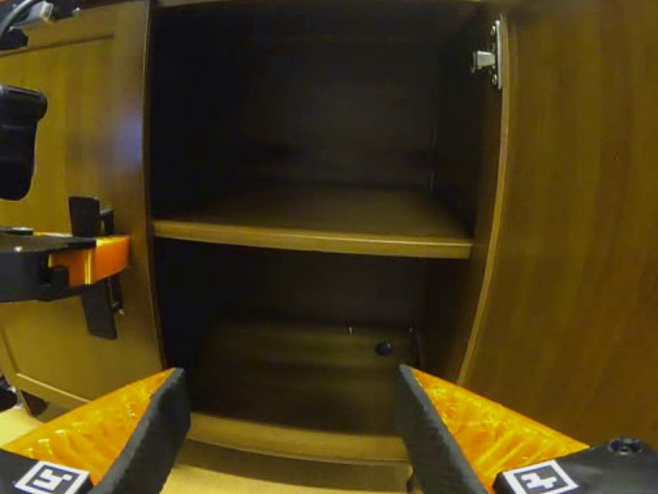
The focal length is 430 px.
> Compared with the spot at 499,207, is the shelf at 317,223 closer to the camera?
no
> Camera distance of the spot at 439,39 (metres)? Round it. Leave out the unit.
0.47
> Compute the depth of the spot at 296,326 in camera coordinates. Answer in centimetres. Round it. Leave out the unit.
73
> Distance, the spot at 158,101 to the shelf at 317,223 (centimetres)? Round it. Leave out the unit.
18
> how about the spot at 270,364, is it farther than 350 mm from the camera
yes
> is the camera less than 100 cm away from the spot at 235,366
yes
